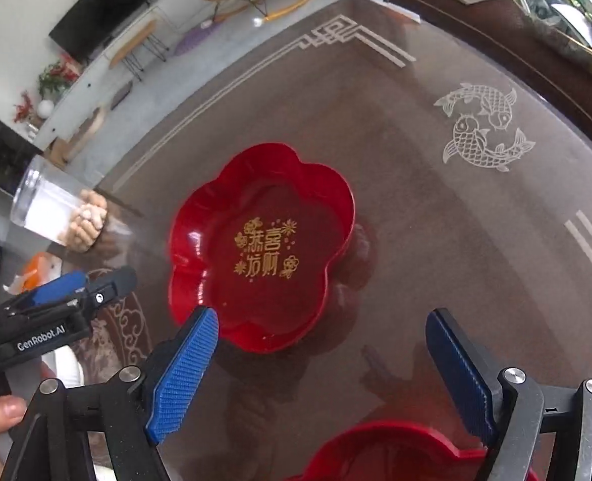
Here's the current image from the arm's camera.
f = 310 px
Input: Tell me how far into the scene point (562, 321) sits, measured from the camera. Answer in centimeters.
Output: 15cm
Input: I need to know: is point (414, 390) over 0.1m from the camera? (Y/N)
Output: Y
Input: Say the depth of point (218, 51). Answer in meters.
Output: 1.57m
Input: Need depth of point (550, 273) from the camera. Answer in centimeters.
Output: 17cm
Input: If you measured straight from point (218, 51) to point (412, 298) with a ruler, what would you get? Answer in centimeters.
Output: 187cm
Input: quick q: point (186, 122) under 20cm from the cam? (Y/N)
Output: N
